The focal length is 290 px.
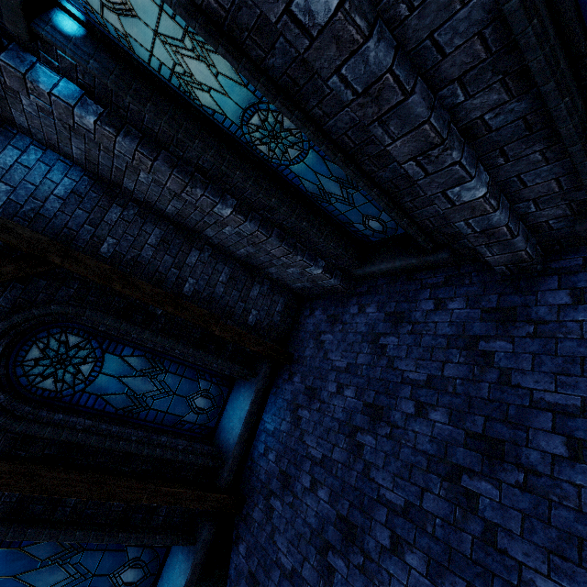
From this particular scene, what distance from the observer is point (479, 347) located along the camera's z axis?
3576 mm

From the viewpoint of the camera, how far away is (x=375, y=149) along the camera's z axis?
9.73ft

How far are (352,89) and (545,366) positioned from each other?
10.6 feet

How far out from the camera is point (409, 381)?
408 cm

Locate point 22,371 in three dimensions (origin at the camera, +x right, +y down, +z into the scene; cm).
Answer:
(-423, 122, 458)

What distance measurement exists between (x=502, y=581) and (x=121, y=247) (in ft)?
21.0

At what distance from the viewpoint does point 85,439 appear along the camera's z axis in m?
4.41

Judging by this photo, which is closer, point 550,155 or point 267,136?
point 550,155

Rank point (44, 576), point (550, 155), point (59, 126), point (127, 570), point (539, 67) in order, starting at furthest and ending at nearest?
point (127, 570)
point (44, 576)
point (59, 126)
point (550, 155)
point (539, 67)

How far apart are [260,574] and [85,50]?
722 centimetres

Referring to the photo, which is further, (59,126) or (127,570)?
(127,570)

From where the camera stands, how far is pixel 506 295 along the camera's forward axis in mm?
3596

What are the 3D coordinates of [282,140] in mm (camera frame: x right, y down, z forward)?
(-139, -1853, 3561)

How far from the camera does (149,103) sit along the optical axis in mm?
3334

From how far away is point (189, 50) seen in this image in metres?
2.91

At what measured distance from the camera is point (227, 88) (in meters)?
3.15

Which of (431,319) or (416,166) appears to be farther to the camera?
(431,319)

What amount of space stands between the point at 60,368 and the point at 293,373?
4.11m

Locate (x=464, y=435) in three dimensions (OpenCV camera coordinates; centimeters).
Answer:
(191, 158, 328)

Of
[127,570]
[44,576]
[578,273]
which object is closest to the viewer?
[578,273]

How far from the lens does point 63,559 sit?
4660 millimetres

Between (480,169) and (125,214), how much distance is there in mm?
5350

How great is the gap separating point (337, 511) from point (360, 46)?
5.09 m
